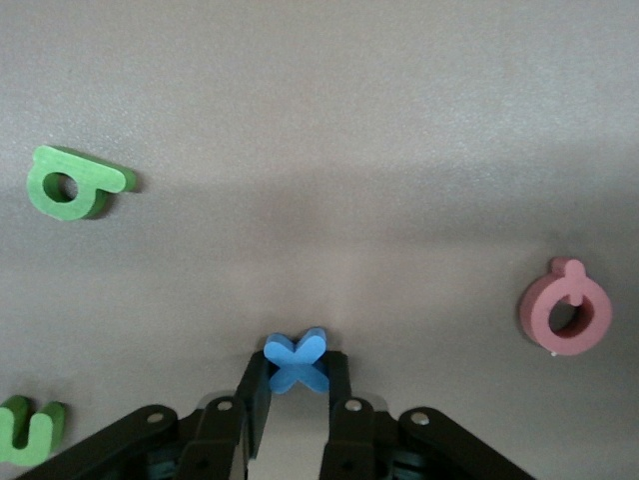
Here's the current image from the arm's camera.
Input: Let me know the depth of the spot at pixel 235,294. Use centimeters.
Output: 15.2
Input: What distance is the spot at pixel 547,44 from the camera at in centimeters?
Output: 13.9
Input: How far does the camera sit from the spot at pixel 311,368 in centimeters?
Output: 14.9
Input: Give the depth of the spot at pixel 46,76 relative to the camera. Use centimeters.
Output: 13.5
Input: Estimate how far from the lens the spot at pixel 388,299 is. Use centimeters.
Output: 15.5
Input: Looking at this photo, what's the depth of the spot at pixel 322,372 in centimeters?
Output: 15.1
Input: Determine whether the spot at pixel 507,326 is located at a distance greater than 7.8 cm from the camera.
Output: yes
